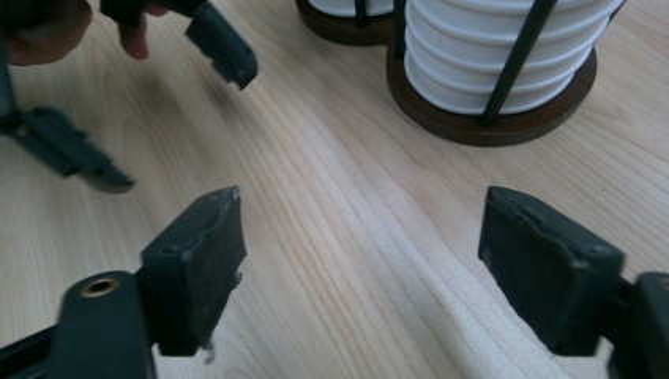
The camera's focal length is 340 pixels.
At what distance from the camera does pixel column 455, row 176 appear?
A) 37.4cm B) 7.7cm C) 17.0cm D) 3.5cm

C

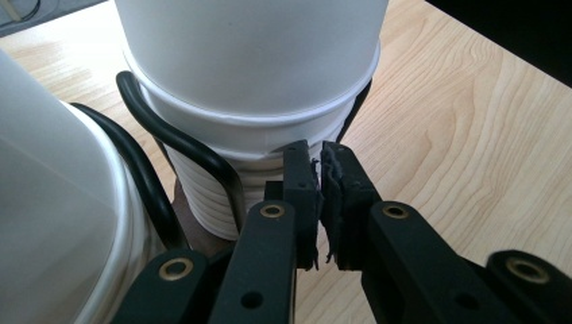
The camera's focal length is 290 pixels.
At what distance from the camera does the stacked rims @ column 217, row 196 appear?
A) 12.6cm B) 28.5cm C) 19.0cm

A

